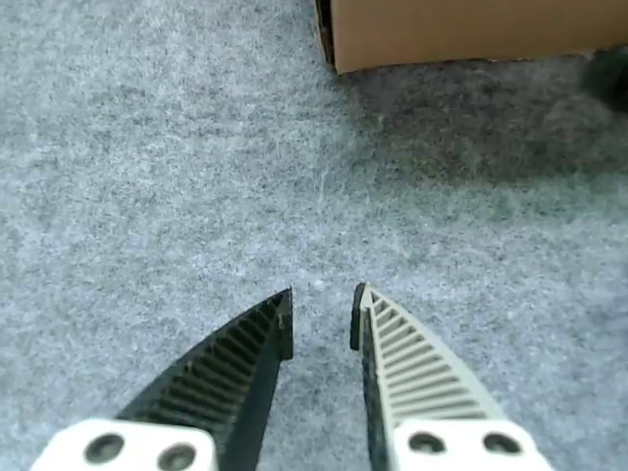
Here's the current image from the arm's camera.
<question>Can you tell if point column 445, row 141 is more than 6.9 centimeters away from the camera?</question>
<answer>Yep</answer>
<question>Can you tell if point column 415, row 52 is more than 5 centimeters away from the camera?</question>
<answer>Yep</answer>
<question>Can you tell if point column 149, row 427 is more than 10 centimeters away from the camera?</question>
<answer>Nope</answer>
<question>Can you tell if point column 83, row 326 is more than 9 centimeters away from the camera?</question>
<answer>Yep</answer>
